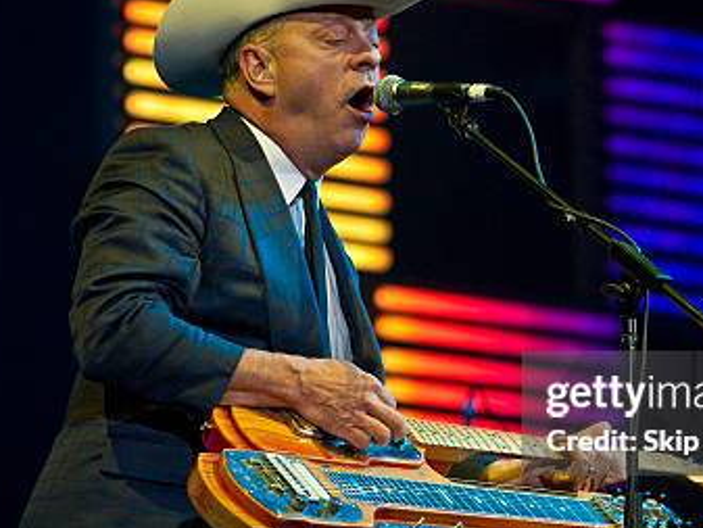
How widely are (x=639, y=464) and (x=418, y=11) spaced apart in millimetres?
7066

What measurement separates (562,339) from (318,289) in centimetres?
638

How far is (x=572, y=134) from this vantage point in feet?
47.9

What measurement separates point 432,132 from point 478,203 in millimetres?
296

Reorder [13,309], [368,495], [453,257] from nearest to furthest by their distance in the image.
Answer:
[368,495], [13,309], [453,257]

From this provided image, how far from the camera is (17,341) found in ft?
38.4

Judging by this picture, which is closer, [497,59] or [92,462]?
[92,462]

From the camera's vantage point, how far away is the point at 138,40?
12.8m

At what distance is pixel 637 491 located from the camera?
680 cm

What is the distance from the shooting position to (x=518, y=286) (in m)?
14.0

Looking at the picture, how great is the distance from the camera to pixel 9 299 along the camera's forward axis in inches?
462

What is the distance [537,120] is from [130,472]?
25.8 feet

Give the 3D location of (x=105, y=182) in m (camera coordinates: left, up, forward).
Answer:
(0.43, 0.14, 7.08)

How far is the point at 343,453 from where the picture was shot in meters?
6.74

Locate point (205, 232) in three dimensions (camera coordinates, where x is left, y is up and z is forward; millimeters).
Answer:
(254, 54, 7117)

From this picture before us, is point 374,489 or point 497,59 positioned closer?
point 374,489

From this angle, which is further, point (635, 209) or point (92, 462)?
point (635, 209)

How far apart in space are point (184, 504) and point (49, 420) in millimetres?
4892

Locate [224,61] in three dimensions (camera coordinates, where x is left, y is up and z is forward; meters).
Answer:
(0.25, 0.39, 7.89)

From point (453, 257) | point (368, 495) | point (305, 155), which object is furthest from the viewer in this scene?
point (453, 257)

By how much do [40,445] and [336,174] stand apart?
1901 mm

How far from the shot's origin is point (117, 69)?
12614 millimetres

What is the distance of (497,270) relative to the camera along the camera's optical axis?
13948 millimetres
